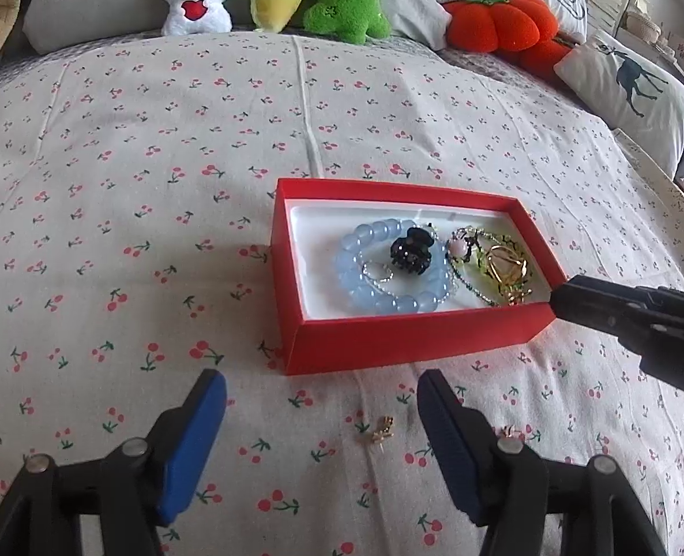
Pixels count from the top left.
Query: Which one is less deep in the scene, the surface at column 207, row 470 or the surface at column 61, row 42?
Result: The surface at column 207, row 470 is the nearer one.
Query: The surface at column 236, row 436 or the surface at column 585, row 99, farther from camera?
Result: The surface at column 585, row 99 is the more distant one.
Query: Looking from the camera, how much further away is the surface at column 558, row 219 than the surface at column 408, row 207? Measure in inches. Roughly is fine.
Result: Something like 4in.
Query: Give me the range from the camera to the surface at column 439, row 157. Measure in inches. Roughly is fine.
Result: About 13in.
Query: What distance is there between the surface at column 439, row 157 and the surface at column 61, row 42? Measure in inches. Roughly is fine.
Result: I'd say 28in.
